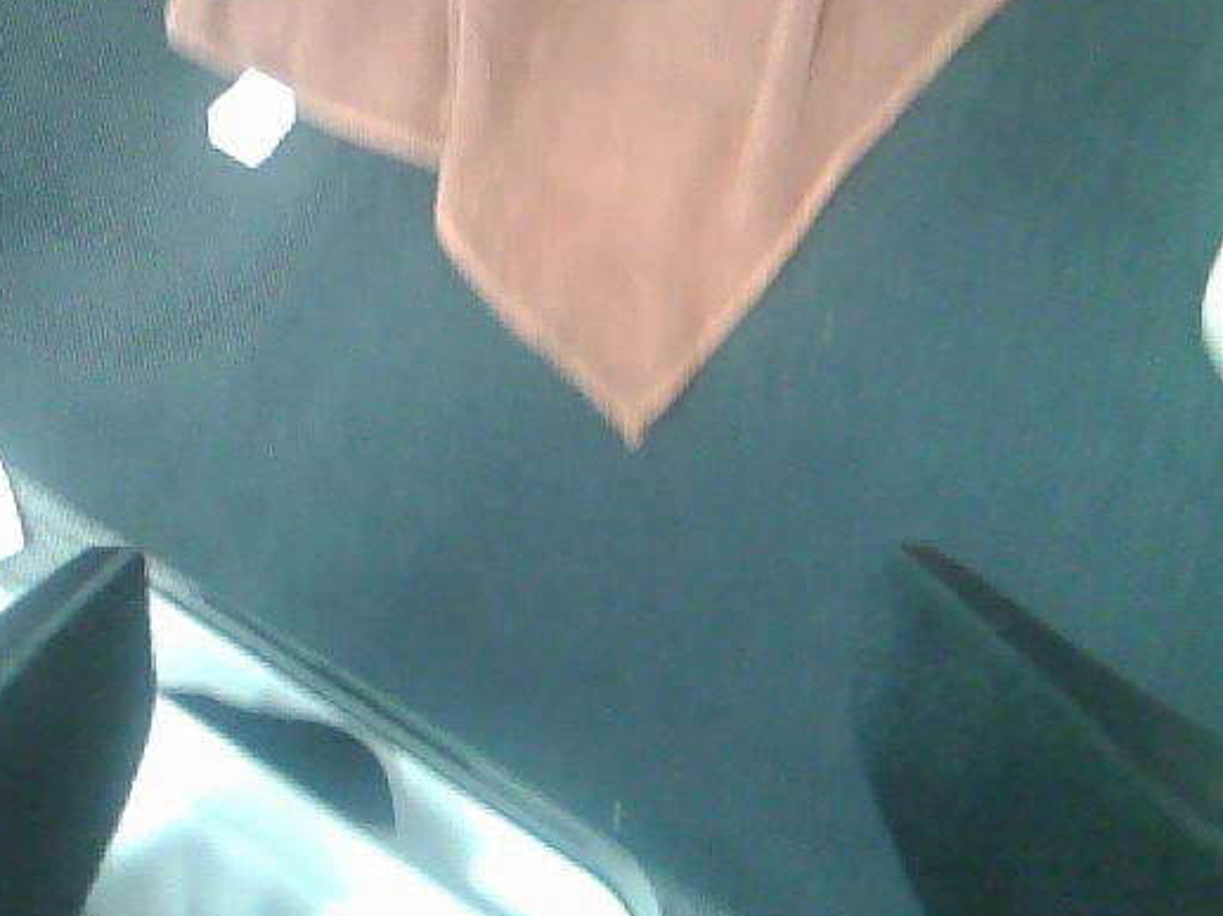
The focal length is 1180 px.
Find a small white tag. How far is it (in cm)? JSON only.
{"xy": [254, 114], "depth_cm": 49.7}
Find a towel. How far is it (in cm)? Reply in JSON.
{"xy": [642, 15], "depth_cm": 46.3}
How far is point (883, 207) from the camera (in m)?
0.436
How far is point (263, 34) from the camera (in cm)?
49.7
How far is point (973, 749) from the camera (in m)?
0.095
